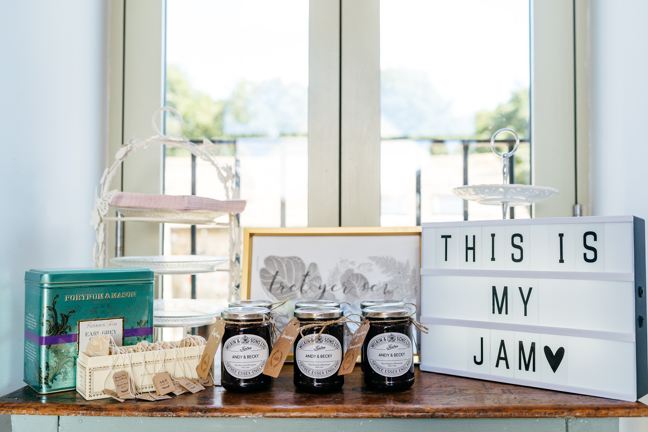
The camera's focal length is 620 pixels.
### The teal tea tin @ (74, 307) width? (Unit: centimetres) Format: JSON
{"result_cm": 14.2}

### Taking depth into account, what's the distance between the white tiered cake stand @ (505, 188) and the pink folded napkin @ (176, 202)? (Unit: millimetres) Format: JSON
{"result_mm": 498}

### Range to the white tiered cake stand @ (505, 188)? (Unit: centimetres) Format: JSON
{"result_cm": 92.8}

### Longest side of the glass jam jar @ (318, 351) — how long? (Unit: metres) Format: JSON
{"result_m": 0.112}

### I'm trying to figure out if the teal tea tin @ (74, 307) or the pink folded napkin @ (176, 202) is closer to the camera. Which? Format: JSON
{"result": "teal tea tin"}

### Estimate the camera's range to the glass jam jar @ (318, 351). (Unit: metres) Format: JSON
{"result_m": 0.798}

